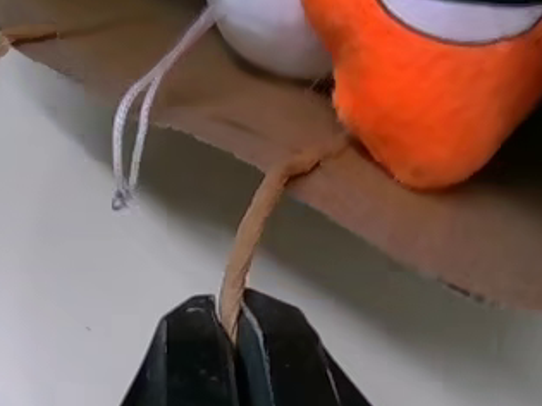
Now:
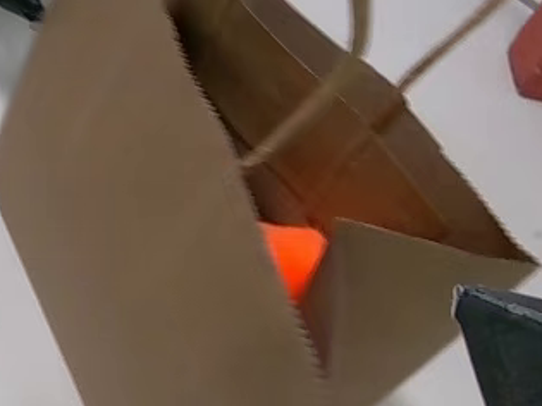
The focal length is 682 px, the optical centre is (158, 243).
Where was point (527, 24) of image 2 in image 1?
out of view
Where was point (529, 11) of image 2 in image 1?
out of view
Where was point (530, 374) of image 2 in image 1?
on the gripper
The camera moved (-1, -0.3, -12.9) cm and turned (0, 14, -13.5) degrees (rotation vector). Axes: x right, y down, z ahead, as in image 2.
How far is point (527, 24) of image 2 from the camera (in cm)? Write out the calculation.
Match in image 1: out of view, so can't triangulate
Depth by eye ≈ 44.8 cm
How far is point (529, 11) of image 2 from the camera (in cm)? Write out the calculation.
Match in image 1: out of view, so can't triangulate
Depth by eye ≈ 49.3 cm
